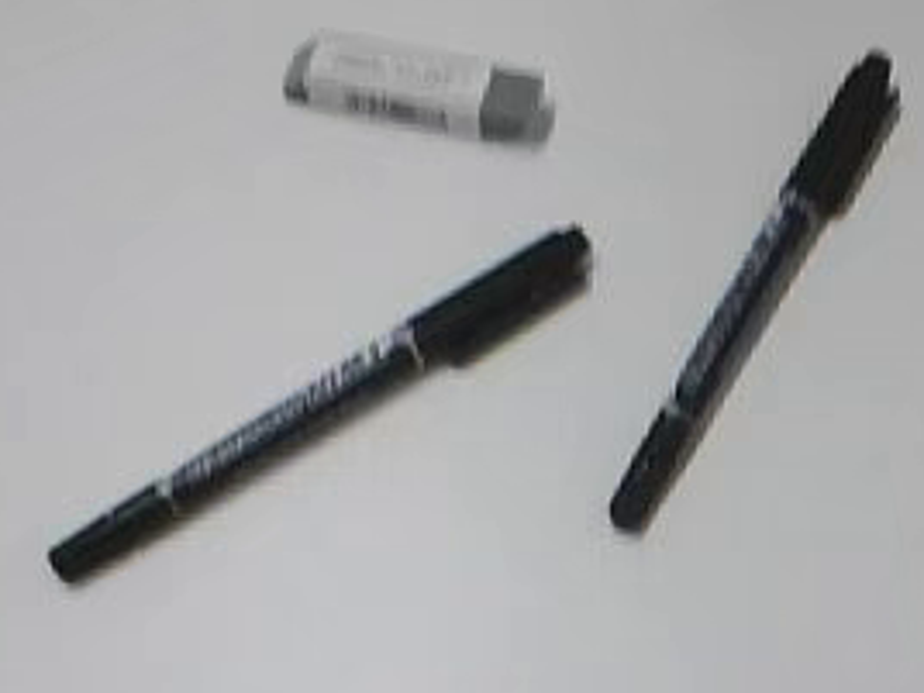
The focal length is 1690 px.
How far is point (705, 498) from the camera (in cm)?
37.1
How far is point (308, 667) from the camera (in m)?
0.355
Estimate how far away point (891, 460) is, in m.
0.375
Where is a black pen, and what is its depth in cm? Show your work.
Pixel: (505, 298)
Endpoints: (60, 574), (588, 248)
Size in the image = √((588 - 60)² + (574 - 248)²) = 621 px
Physical size ≈ 13.6 cm
Depth = focal length · physical size / size in the image = 1690 · 13.6 / 621 = 37.0 cm
